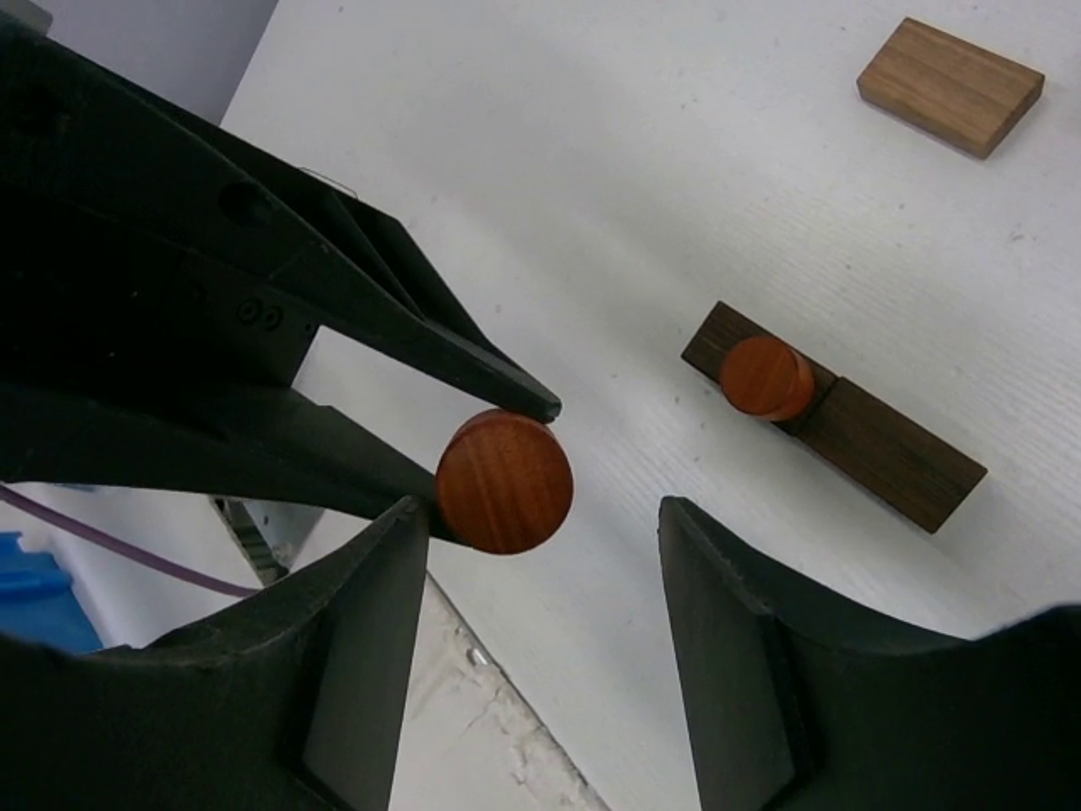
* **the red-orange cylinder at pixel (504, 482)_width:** 2.9 cm
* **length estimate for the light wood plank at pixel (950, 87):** 5.9 cm
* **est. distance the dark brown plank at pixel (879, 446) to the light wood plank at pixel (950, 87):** 14.0 cm
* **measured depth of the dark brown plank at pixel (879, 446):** 23.5 cm
